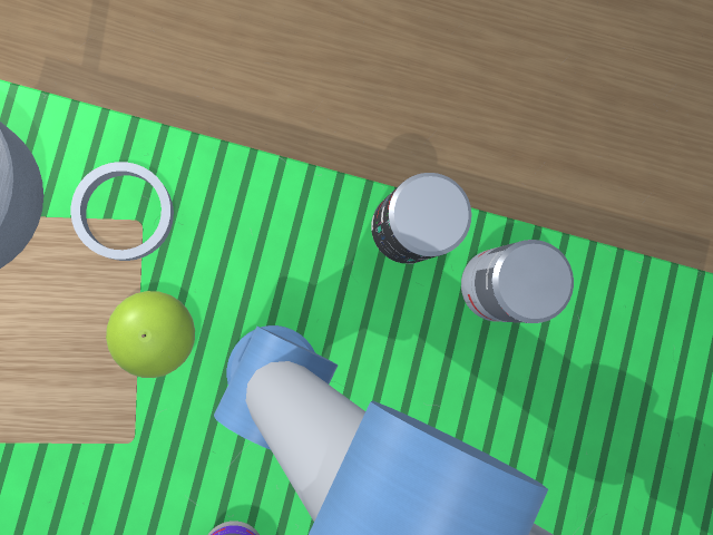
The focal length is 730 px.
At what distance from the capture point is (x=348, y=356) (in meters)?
0.73

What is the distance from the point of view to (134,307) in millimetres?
641

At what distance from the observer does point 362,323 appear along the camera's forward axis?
0.73m

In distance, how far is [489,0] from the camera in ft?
4.61

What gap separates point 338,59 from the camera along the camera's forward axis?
4.463 feet

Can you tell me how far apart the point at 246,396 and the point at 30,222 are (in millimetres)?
313

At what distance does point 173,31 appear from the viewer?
132.4 centimetres

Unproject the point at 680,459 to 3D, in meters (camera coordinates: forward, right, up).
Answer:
(0.769, 0.335, -0.199)

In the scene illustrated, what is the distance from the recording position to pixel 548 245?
25.60 inches

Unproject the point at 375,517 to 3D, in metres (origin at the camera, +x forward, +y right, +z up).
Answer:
(0.227, 0.006, -0.078)

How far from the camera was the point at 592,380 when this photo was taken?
0.76 meters

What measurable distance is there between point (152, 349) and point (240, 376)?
0.15m

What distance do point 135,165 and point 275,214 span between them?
14.4 cm

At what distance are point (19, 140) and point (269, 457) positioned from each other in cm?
38.7

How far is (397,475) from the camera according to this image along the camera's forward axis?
22.9 centimetres

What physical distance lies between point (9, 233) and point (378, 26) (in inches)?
36.33

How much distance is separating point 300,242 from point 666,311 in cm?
39.0

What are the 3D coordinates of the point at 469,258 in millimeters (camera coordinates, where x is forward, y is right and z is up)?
(753, 116, 10)
